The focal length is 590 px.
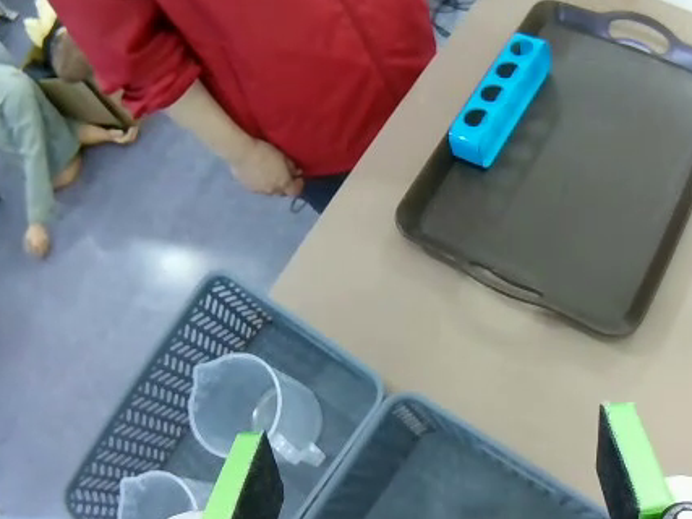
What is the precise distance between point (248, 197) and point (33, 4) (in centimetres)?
259.7

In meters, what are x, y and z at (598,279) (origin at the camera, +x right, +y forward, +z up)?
(0.259, 0.566, -0.020)

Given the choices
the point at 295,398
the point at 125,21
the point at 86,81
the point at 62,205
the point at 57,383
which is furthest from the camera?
the point at 62,205

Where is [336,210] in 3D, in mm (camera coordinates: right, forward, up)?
(-12, 705, 59)

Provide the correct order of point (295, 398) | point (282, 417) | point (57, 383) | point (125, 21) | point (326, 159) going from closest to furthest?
point (282, 417)
point (295, 398)
point (125, 21)
point (326, 159)
point (57, 383)

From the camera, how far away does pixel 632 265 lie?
0.560 meters

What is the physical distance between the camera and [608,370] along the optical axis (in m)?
0.533

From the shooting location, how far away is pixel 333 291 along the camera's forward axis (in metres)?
0.665

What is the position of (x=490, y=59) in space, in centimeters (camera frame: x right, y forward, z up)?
(18.6, 72.7, 26.4)

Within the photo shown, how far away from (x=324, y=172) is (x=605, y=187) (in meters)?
0.497

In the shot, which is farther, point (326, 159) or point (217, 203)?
point (217, 203)

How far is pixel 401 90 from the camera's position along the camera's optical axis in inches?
34.95

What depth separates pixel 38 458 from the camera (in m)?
1.822

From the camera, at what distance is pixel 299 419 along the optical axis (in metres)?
0.534

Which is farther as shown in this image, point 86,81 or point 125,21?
point 86,81

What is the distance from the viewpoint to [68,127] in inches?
88.96

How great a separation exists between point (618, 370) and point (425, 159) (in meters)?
0.331

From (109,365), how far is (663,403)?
1.781 metres

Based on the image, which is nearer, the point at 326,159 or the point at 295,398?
the point at 295,398

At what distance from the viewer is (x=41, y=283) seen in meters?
2.156

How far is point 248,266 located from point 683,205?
4.803ft

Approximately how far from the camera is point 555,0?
70.1 cm

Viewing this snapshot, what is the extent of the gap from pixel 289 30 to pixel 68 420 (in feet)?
5.495
